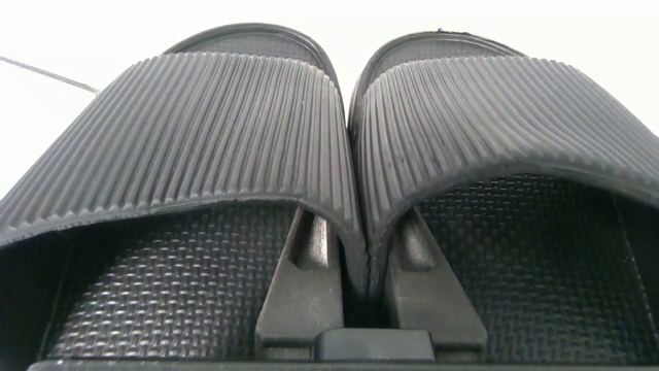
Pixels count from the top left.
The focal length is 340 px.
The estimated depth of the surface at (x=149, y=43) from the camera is eighty-nine centimetres.
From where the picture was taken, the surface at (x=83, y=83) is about one hundred twenty-eight centimetres away.
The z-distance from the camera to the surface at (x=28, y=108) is one hundred thirty-three centimetres.
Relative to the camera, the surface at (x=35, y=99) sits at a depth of one hundred thirty-five centimetres.
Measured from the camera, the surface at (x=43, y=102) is one hundred thirty-five centimetres away.
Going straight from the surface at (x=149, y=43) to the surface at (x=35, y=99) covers eighty-four centimetres.
